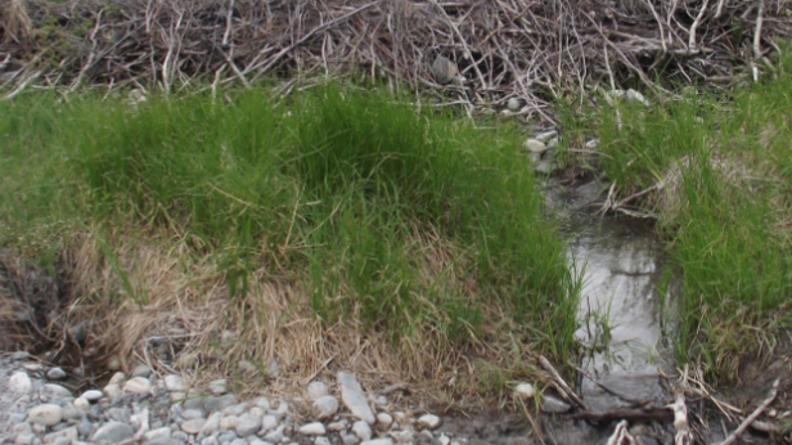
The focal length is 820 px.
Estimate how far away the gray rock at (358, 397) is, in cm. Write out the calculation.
Opposite edges: (341, 370), (367, 423)
True span ≈ 22.4 cm
Apparent span = √((367 − 341)² + (423 − 370)²) = 59 px
Distance = focal length × true span / apparent span = 820 × 22.4 / 59 = 311.3 cm
